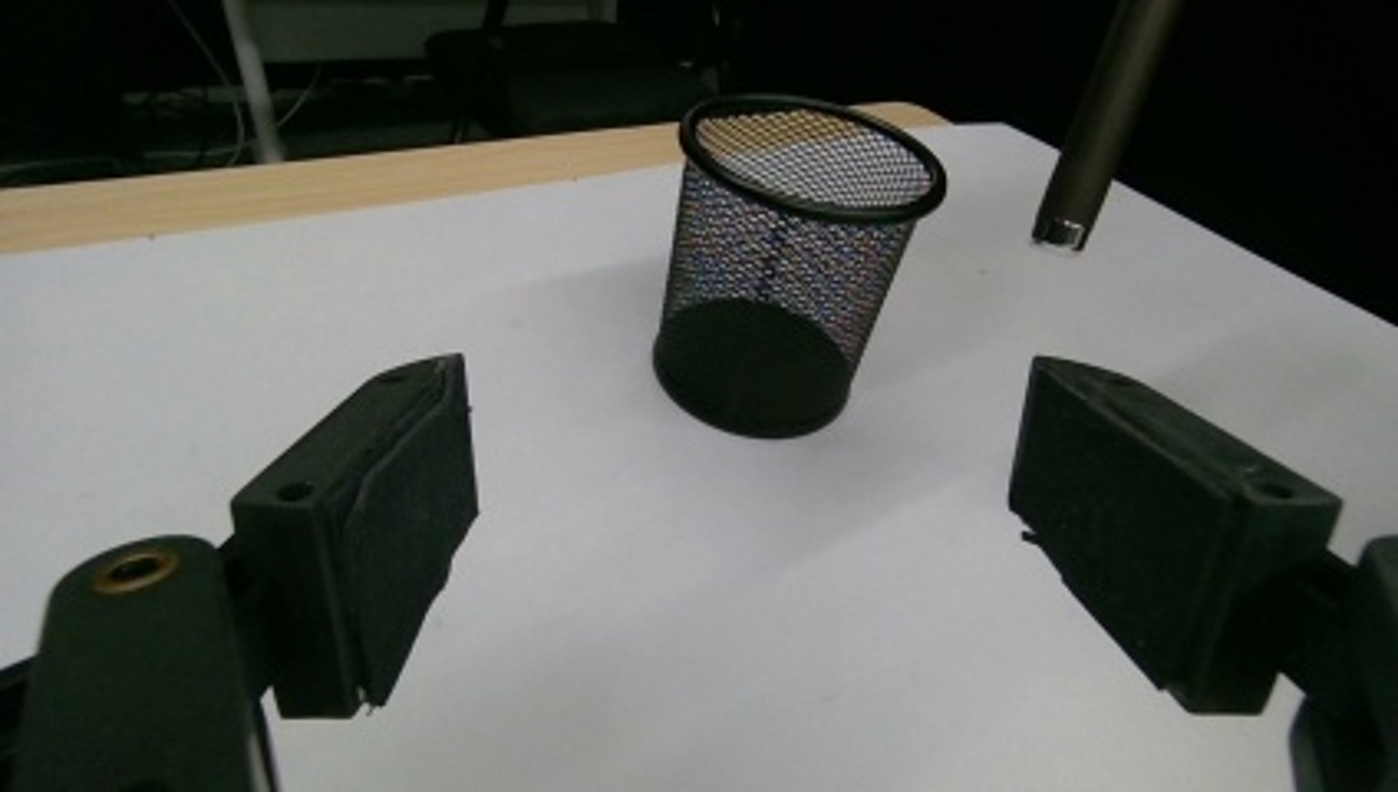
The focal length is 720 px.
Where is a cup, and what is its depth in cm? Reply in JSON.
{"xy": [802, 239], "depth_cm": 21.6}
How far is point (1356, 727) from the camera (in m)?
0.062
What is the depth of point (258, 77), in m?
1.356
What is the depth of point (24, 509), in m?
0.203
